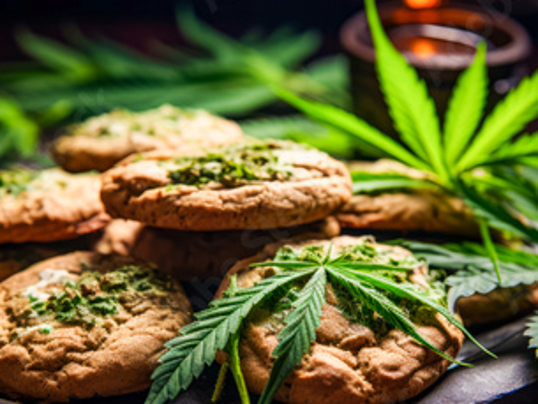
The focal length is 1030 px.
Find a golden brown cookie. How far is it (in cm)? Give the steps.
Position in the image: (228, 187)
Edge pixels: (101, 193), (350, 182)
Apparent size = √((350 - 101)² + (193 - 182)²) = 249 px
Physical size ≈ 8.9 cm
Distance = focal length · physical size / apparent size = 1030 · 8.9 / 249 = 36.8 cm
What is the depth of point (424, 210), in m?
0.406
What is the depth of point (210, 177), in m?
0.369
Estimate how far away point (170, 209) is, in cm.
35.9
